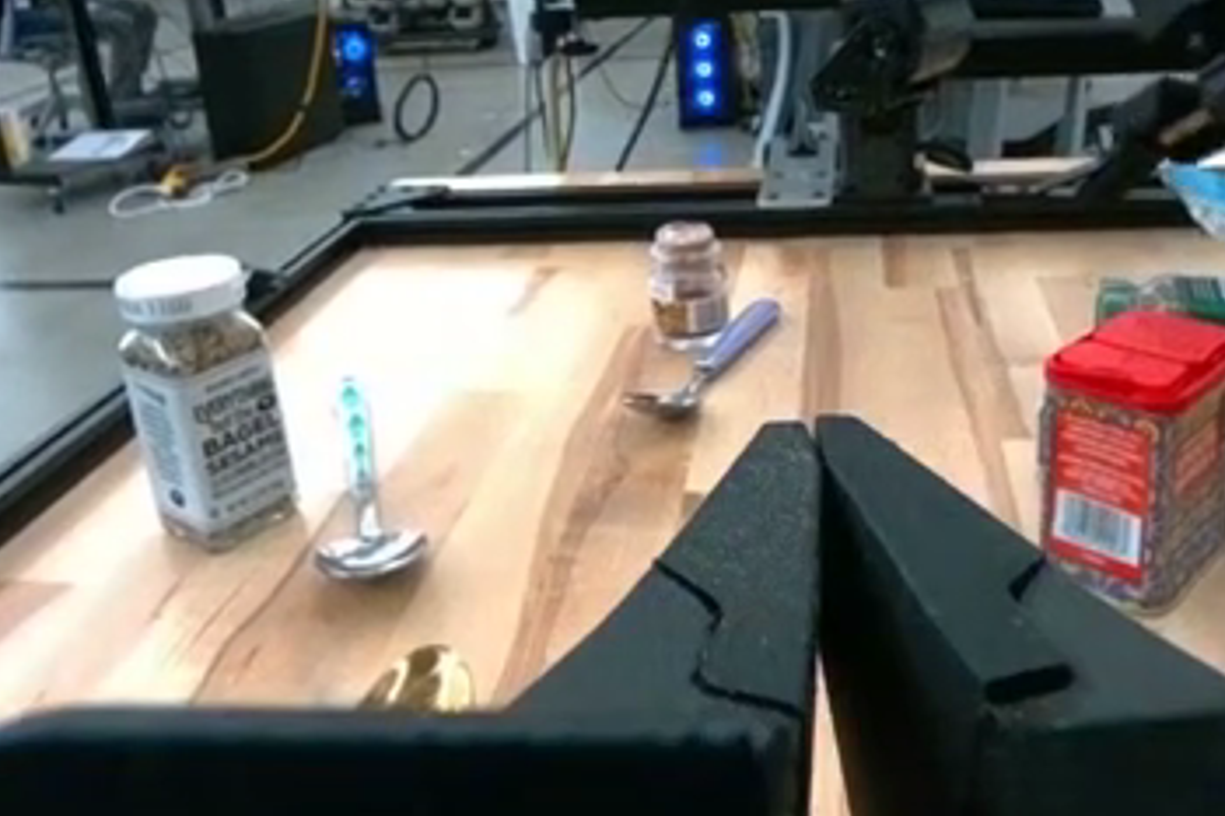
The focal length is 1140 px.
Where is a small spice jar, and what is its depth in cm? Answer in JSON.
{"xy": [190, 348], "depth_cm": 42.4}
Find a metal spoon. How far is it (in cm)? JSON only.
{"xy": [673, 408], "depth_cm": 52.0}
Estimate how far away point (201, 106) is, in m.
4.380
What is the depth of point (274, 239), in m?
3.639
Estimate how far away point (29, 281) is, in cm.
340.8
